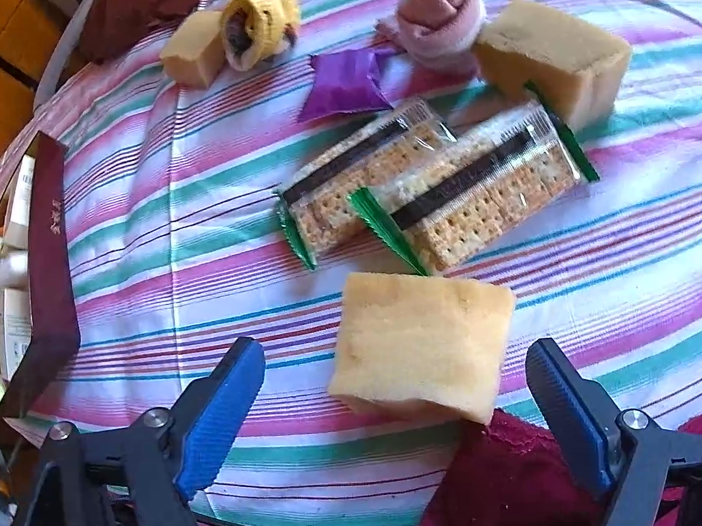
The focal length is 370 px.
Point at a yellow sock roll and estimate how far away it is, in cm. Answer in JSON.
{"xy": [262, 23], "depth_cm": 20.3}
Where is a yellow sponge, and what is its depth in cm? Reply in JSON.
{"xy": [420, 347], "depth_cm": 13.6}
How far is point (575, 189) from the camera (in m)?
0.179
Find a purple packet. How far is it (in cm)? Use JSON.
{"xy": [344, 83], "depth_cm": 19.8}
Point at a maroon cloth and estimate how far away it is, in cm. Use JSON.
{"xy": [517, 492], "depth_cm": 12.5}
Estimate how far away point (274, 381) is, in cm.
18.6
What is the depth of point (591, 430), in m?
0.068
